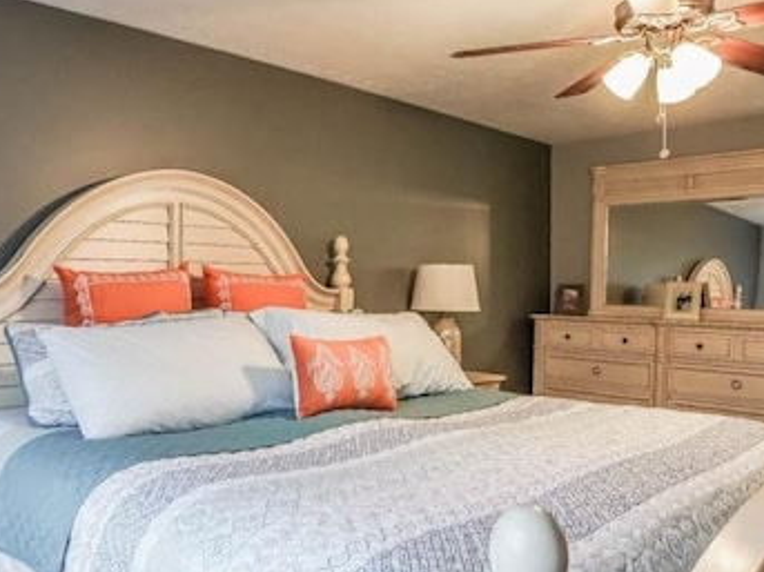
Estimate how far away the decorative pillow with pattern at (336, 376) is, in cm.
250.6
